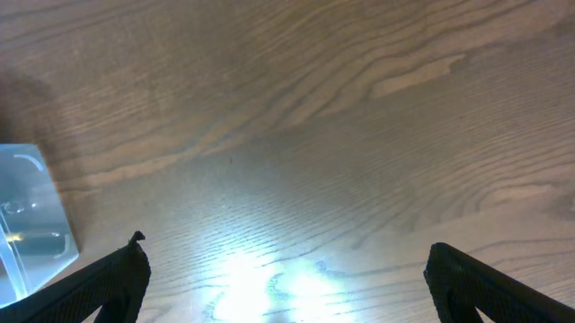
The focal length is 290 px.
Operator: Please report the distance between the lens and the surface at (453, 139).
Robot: Its depth is about 36.1 centimetres.
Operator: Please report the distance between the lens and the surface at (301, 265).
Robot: Its depth is about 39.0 centimetres.
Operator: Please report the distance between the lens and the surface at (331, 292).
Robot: Its depth is about 39.5 centimetres.
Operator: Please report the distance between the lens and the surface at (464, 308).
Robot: Its depth is about 7.9 centimetres.
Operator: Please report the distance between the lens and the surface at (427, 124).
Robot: Its depth is about 36.0 centimetres.
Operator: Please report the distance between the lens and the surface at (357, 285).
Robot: Its depth is about 39.2 centimetres.
